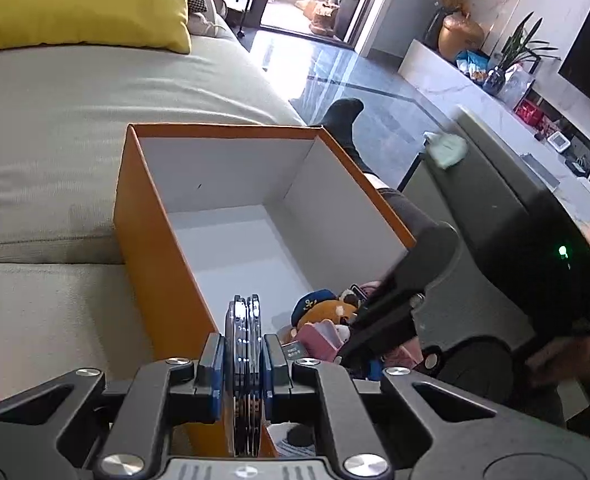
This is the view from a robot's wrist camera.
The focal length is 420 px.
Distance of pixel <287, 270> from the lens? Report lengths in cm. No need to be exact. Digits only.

41

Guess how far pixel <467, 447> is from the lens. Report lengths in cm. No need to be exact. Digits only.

6

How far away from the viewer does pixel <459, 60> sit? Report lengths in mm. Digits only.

1971

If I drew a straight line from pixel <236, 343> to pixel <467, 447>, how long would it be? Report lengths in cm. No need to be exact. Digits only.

8

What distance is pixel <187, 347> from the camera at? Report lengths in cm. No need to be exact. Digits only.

24

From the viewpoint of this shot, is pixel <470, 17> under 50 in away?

No

